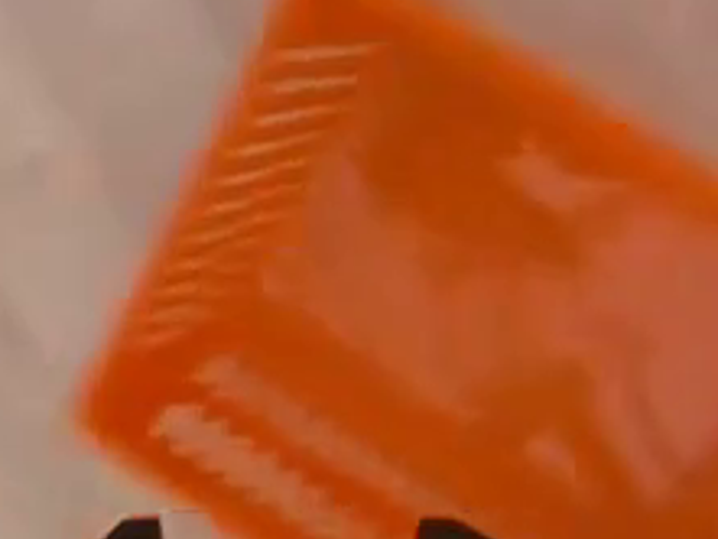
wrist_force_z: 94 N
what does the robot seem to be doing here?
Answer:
Probably reaching for the orange item
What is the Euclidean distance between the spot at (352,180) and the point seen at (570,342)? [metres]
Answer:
0.062 metres
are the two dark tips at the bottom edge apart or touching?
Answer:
Apart
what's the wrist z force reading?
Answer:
The wrist z force reads 94 N.
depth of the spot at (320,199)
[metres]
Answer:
0.252 metres
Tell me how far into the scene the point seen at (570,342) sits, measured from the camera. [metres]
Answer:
0.250 metres
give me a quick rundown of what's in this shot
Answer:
A blurry close-up of a shiny orange, packet-like item with ridged edges on a pale surface, with two dark tips at the bottom edge.
